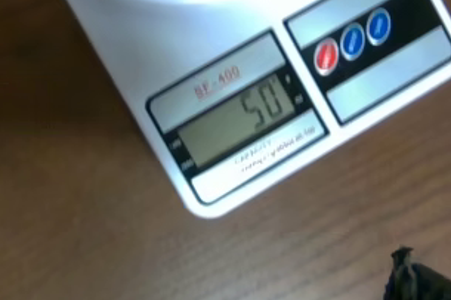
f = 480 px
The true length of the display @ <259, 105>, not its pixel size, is 2.0 inches.
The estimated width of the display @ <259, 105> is 0.7 inches.
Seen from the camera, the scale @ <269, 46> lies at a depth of 8.5 inches.
